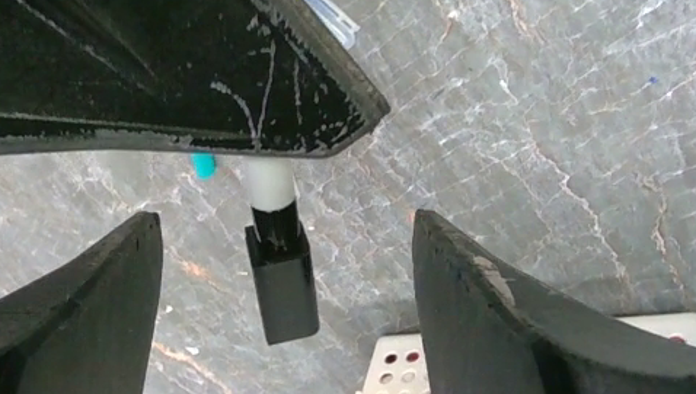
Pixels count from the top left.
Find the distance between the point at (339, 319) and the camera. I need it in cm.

Roughly 44.2 cm from the viewpoint.

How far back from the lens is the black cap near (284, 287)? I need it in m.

0.128 m or so.

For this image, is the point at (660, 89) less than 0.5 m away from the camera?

yes

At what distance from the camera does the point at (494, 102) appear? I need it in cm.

About 31.4 cm from the camera.

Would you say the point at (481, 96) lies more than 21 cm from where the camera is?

yes

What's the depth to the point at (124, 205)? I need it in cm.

42.0 cm.

